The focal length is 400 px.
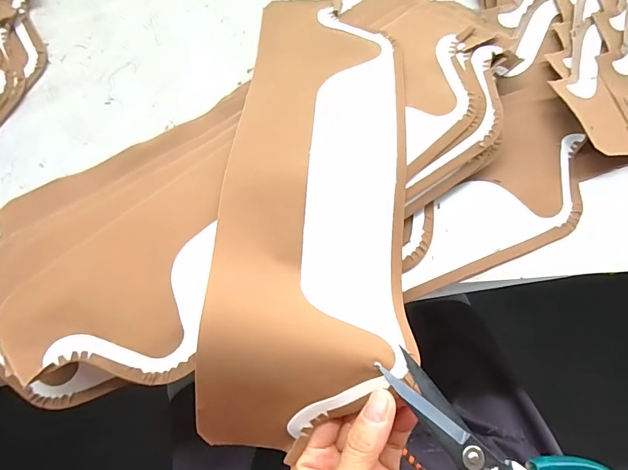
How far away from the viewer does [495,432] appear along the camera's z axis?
1.386ft

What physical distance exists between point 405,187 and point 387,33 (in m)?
0.15

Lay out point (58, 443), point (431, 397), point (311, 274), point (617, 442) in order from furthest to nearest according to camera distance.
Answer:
point (617, 442) > point (58, 443) > point (311, 274) > point (431, 397)

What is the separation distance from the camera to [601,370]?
4.155 feet

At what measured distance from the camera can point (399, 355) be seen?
0.736 feet

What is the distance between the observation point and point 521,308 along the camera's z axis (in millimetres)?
1447

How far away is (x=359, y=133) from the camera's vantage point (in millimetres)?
294

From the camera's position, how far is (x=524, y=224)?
0.29 meters

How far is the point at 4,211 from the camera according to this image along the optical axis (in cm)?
31.9

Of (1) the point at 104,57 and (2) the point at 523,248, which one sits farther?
(1) the point at 104,57

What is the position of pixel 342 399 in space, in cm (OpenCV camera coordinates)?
(1.6, 9.3, 22.3)

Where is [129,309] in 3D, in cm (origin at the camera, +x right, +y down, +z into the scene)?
(-11.9, 4.8, 25.9)

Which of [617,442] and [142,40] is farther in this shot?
[617,442]

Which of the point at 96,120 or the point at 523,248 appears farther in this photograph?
the point at 96,120

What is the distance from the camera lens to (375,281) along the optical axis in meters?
0.27

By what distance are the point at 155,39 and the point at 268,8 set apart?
0.361ft

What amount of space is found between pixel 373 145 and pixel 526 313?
140.6cm

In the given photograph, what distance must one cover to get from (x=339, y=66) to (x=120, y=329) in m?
0.26

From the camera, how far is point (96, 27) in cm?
38.3

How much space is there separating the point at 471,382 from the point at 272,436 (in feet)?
1.02

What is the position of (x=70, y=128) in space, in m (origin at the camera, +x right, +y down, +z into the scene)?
(-0.207, -0.092, 0.344)

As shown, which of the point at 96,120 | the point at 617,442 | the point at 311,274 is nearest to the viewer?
the point at 311,274

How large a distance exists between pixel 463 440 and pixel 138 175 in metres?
0.29
